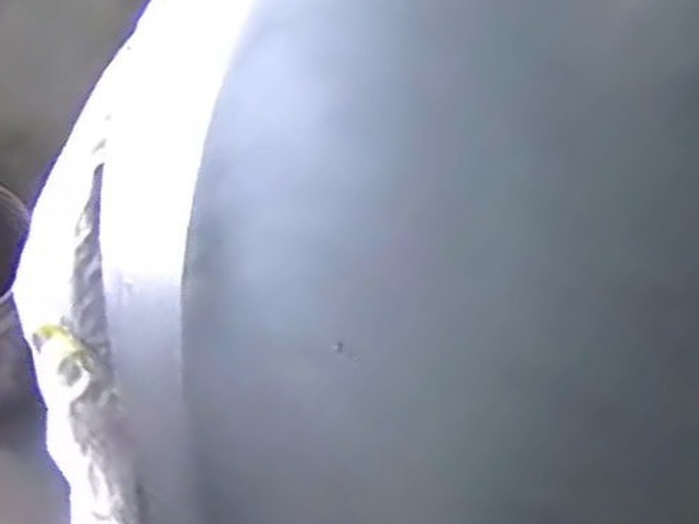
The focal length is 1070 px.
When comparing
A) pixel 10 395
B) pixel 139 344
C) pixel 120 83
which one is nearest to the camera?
pixel 139 344

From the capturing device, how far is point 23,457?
1.832 meters

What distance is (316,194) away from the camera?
90.3cm

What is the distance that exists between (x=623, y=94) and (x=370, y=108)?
8.30 inches

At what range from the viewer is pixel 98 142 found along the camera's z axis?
1.072 m

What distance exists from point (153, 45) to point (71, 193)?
0.597ft

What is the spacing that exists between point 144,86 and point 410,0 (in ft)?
1.032

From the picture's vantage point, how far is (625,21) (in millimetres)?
927

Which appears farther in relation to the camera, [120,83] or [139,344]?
[120,83]

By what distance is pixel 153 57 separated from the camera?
1.130 m

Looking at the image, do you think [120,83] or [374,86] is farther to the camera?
[120,83]

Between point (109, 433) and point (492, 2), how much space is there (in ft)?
1.682

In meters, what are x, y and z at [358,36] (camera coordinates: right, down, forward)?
(0.007, -0.200, 0.953)

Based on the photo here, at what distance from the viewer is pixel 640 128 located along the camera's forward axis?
905mm

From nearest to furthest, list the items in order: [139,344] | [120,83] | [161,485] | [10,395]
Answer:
[161,485], [139,344], [120,83], [10,395]

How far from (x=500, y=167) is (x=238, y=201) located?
0.223m

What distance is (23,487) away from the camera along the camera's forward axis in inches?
70.29

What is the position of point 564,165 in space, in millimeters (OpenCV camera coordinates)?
(179, -80, 911)

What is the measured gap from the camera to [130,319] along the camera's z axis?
0.978 metres

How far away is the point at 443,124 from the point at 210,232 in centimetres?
22.0

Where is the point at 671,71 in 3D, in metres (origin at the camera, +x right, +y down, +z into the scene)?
(0.267, -0.158, 0.914)

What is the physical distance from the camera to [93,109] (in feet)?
3.570
